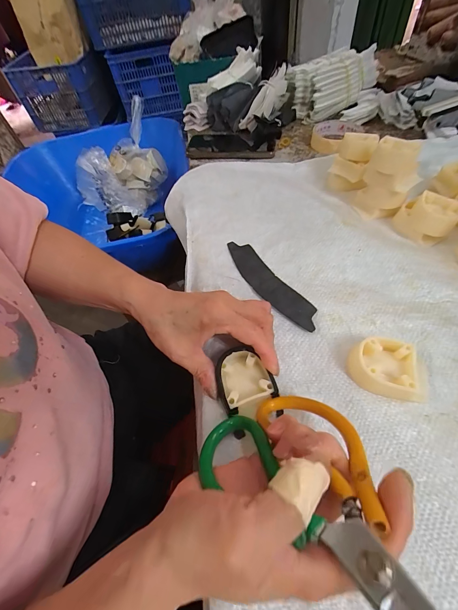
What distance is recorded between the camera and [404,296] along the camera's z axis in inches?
11.24

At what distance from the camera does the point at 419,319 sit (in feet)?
0.862

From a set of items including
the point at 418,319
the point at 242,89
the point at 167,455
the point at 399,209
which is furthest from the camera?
the point at 242,89

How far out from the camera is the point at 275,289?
298 millimetres

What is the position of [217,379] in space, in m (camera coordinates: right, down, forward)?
(-0.010, 0.064, 0.229)

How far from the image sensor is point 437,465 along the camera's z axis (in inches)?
7.75

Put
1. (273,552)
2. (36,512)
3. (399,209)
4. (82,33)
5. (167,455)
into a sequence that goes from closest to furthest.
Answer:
(273,552) < (36,512) < (399,209) < (167,455) < (82,33)

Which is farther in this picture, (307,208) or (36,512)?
(307,208)

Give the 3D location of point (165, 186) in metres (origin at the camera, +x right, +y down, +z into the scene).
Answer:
(-0.192, -0.358, 0.814)

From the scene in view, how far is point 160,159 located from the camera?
0.777 metres

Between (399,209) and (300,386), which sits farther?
(399,209)

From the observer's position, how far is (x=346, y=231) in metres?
0.330

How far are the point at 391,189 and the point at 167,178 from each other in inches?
25.69

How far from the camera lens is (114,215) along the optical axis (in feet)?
2.085

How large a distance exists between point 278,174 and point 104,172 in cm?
54.7

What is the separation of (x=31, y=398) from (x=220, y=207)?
0.327 meters

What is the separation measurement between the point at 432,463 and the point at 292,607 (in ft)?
0.442

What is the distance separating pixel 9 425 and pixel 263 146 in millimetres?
558

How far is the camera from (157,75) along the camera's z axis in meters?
1.484

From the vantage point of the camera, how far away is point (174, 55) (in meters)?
0.549

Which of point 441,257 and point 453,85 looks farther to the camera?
point 453,85

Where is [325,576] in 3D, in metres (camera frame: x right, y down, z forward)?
(0.042, 0.117, 0.116)

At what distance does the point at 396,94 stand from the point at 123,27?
1.622 metres
